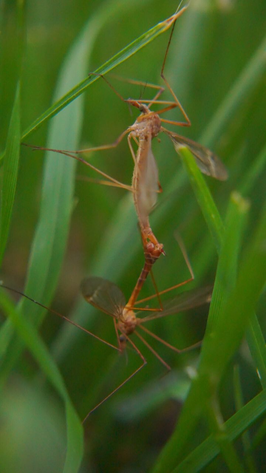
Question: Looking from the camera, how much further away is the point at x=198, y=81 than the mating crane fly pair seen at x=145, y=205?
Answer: Around 42 mm.

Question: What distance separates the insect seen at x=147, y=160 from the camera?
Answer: Around 102 mm.

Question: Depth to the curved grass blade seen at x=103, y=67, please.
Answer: Around 86 mm.

